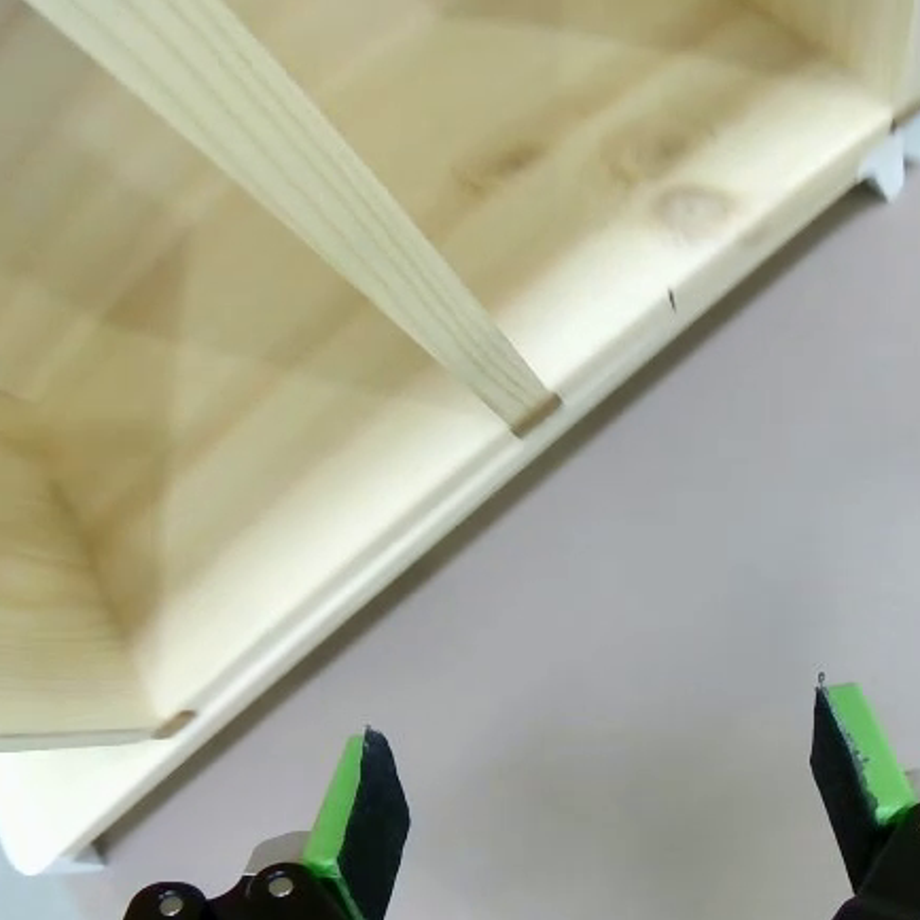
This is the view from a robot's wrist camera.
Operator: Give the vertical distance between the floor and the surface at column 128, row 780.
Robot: approximately 52 millimetres
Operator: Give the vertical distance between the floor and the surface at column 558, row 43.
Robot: approximately 73 millimetres
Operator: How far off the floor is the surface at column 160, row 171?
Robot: approximately 106 millimetres
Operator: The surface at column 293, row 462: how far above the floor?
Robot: approximately 68 millimetres
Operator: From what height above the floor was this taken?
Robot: approximately 307 millimetres
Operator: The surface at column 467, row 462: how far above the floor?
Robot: approximately 65 millimetres
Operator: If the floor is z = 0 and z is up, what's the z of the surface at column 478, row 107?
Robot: approximately 73 millimetres
